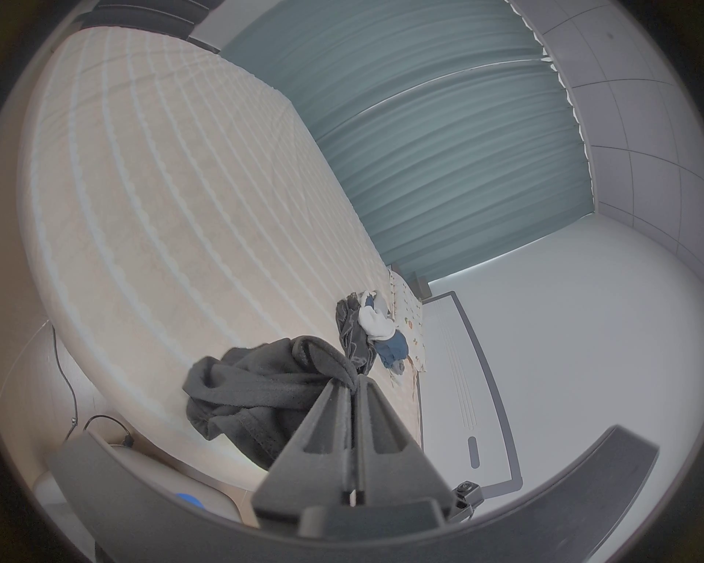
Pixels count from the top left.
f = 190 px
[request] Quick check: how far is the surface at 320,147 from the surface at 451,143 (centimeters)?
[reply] 110.5 cm
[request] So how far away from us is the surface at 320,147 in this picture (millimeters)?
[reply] 1425 mm
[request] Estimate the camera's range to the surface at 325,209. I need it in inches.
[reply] 32.5 in
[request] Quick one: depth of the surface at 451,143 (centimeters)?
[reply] 123.0 cm
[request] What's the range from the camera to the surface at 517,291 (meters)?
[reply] 1.166 m
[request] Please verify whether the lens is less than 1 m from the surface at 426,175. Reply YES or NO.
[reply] NO
